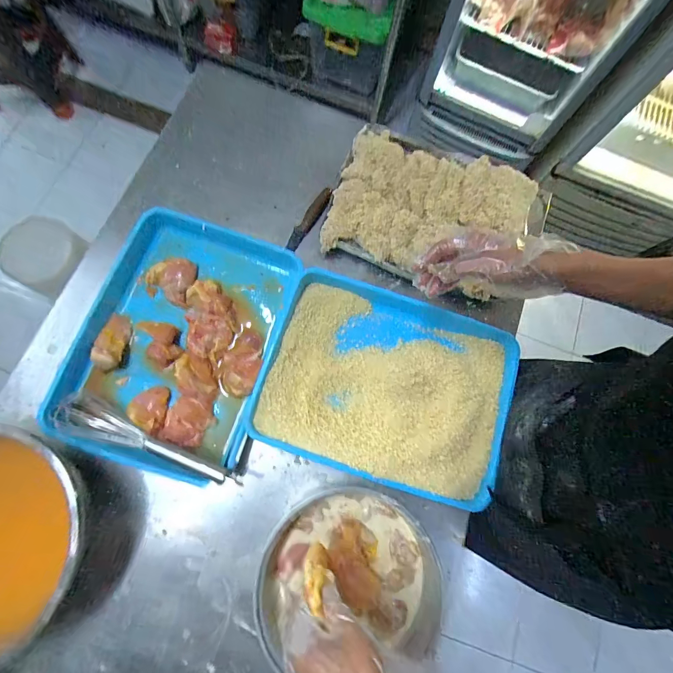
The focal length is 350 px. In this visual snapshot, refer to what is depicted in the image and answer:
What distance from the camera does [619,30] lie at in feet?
3.906

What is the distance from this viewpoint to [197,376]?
59.3 centimetres

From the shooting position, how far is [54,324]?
613 millimetres

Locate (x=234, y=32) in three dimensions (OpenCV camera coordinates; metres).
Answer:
(-0.449, -1.337, 1.550)

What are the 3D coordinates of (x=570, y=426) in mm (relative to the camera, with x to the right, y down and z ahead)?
(300, 116, 453)

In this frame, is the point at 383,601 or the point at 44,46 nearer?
the point at 383,601

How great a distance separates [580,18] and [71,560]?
1981 mm

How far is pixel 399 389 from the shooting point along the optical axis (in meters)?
0.608

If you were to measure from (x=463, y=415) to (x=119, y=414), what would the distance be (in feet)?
1.833

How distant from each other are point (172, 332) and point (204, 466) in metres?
0.229

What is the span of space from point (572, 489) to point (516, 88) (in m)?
1.634

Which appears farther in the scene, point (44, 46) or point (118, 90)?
point (118, 90)

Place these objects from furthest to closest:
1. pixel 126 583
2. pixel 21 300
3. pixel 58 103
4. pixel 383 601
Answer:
pixel 58 103 > pixel 21 300 > pixel 126 583 > pixel 383 601

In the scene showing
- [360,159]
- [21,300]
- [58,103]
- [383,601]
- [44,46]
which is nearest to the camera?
[383,601]

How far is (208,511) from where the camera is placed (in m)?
0.581

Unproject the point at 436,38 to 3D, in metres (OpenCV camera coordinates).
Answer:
(0.467, -1.395, 1.650)

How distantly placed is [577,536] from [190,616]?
551mm

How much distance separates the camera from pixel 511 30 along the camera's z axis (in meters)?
1.338

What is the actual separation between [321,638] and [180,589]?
0.340 metres

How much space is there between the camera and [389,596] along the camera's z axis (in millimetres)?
493

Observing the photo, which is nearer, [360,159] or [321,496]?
[321,496]

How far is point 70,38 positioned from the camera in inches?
67.07

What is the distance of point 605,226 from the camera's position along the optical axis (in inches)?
62.03
